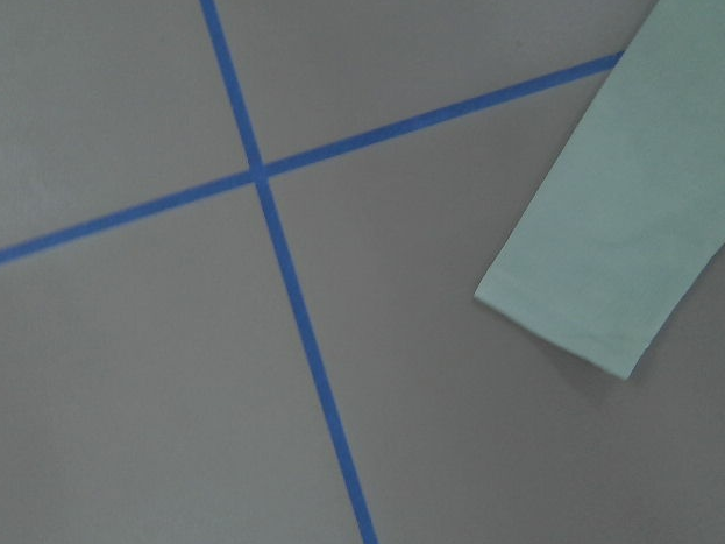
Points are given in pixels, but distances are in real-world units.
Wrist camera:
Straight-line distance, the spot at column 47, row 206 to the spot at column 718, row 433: 20 inches.
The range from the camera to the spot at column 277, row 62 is 15 inches.
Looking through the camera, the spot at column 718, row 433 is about 15 inches away.
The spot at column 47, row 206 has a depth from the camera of 15 inches.
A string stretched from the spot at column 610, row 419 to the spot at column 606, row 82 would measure 9 inches.
